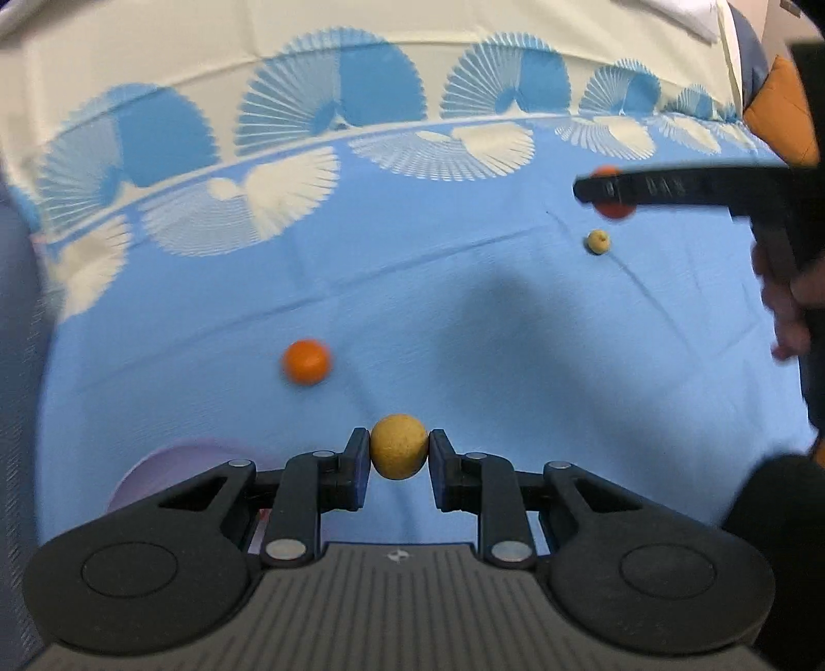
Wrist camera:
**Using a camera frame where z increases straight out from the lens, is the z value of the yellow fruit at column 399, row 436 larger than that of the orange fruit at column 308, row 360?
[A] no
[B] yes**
A

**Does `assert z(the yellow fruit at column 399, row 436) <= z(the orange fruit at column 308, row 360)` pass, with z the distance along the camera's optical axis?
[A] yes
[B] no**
A

